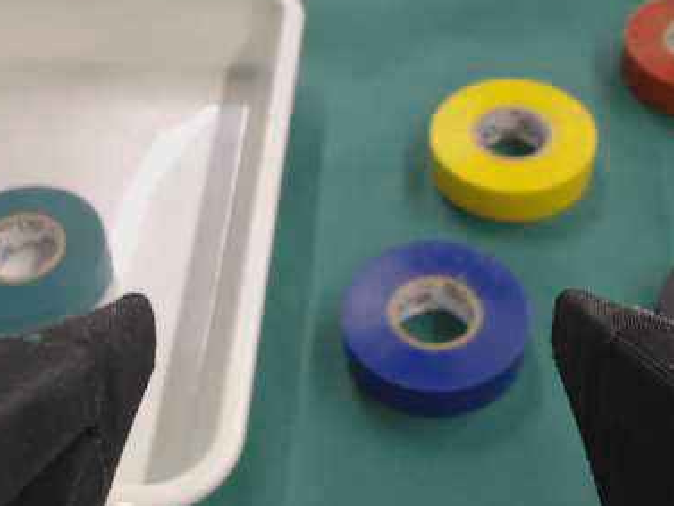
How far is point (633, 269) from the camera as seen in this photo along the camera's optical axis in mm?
484

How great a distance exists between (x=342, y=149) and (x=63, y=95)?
0.15 meters

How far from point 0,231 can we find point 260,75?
15.6cm

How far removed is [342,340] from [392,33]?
0.20 m

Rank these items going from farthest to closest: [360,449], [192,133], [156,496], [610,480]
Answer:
1. [192,133]
2. [360,449]
3. [156,496]
4. [610,480]

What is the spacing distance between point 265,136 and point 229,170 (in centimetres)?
4.8

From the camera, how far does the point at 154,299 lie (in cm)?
48.2

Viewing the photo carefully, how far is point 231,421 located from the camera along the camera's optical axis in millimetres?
394

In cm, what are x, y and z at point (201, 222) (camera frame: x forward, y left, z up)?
(51.0, 6.1, 1.4)

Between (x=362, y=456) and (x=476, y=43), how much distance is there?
0.25m

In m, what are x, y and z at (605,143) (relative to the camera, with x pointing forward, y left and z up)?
(0.534, -0.126, 0.051)

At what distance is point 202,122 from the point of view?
0.55 m

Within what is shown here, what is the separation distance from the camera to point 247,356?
0.41 meters

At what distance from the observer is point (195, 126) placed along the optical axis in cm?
55.3

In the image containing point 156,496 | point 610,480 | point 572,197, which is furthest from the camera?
point 572,197

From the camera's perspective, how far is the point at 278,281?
0.49 meters

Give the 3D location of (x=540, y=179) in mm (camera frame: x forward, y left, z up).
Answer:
(495, -89, 32)

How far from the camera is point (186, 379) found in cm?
45.4

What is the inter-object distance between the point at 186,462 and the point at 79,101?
221mm

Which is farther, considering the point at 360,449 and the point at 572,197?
the point at 572,197

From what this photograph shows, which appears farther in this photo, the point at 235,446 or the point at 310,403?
the point at 310,403

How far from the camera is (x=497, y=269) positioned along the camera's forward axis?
0.46 metres

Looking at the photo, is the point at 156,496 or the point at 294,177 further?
the point at 294,177
